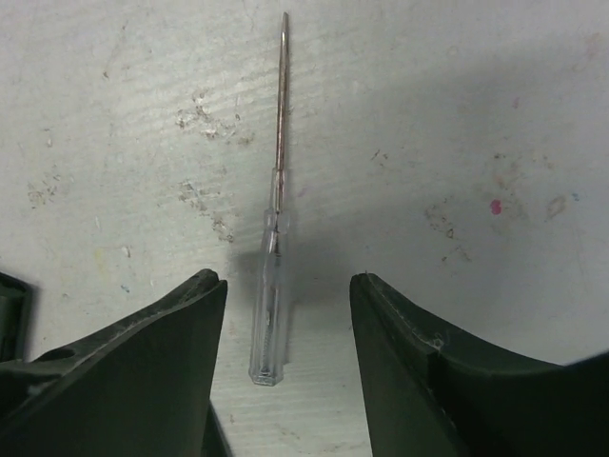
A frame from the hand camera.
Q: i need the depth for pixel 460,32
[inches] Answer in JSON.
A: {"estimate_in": 5.3}
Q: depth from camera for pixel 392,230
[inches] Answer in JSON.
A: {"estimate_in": 6.1}
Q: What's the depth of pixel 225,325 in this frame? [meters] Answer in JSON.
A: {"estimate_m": 0.172}
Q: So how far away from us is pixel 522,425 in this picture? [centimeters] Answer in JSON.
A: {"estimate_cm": 4.7}
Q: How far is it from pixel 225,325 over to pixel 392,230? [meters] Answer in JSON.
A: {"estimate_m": 0.079}
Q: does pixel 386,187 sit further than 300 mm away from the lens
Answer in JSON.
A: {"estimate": false}
